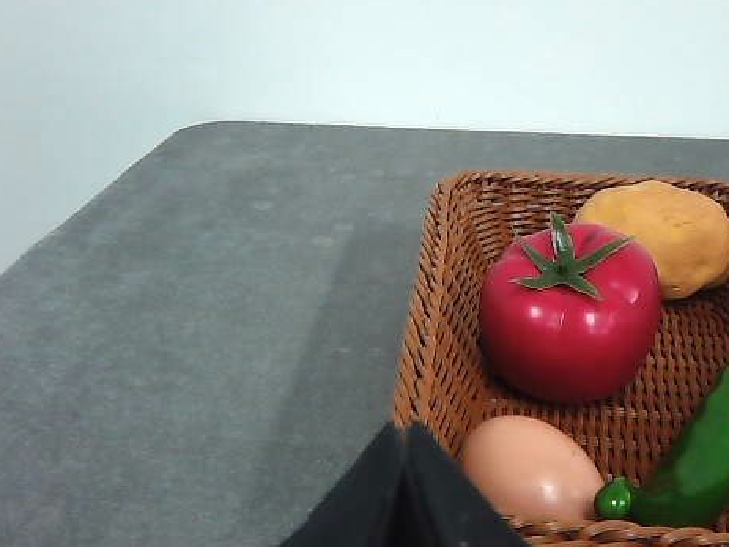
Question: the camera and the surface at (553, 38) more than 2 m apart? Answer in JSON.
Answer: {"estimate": false}

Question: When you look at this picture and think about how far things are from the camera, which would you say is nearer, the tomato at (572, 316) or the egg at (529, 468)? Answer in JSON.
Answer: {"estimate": "egg"}

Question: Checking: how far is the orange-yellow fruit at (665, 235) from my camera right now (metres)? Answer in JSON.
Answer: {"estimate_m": 0.369}

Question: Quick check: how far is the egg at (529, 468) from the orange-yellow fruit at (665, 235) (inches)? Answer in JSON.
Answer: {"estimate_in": 7.3}

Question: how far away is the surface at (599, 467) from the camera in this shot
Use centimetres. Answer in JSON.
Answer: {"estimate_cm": 29.5}

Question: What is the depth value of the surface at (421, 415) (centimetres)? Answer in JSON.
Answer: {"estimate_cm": 24.9}

